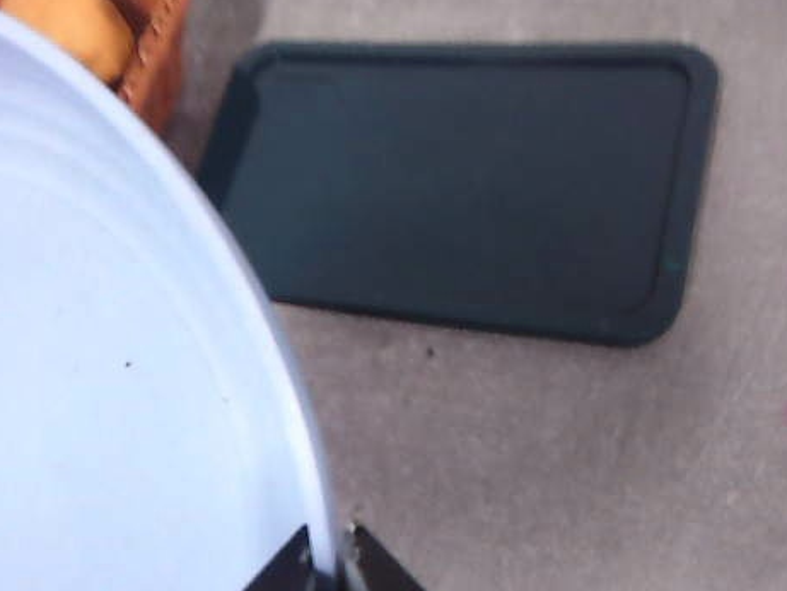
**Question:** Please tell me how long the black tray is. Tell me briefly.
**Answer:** Around 27.1 cm, longest side.

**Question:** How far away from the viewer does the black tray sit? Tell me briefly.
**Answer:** Close to 40.3 cm.

